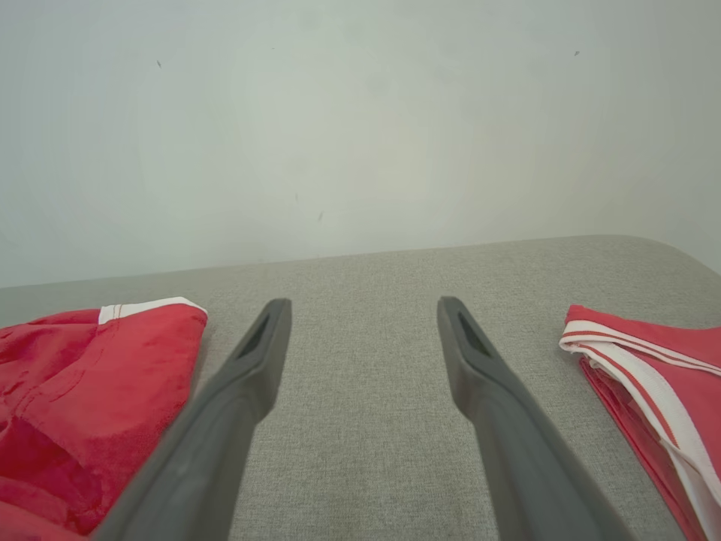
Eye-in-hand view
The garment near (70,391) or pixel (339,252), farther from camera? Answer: pixel (339,252)
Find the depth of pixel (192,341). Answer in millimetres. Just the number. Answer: 282
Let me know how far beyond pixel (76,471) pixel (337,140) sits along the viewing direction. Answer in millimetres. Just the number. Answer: 328
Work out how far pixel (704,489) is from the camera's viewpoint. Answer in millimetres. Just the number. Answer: 158
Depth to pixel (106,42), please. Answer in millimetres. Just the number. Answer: 481
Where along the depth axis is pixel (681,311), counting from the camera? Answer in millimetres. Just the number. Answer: 290
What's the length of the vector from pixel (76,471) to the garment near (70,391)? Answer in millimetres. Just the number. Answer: 47
